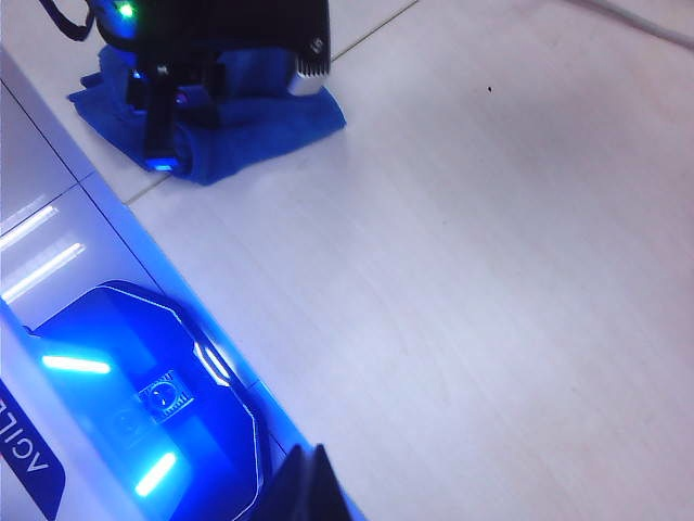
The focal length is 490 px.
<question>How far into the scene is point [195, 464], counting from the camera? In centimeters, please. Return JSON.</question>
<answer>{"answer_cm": 96.0}</answer>
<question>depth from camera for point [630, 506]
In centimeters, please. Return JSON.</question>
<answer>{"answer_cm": 36.7}</answer>
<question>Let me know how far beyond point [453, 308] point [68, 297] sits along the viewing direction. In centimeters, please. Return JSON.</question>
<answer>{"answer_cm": 77.2}</answer>
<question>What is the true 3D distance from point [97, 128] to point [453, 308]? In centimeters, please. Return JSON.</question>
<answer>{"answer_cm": 30.1}</answer>
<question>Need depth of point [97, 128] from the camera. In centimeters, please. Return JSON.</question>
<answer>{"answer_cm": 37.0}</answer>
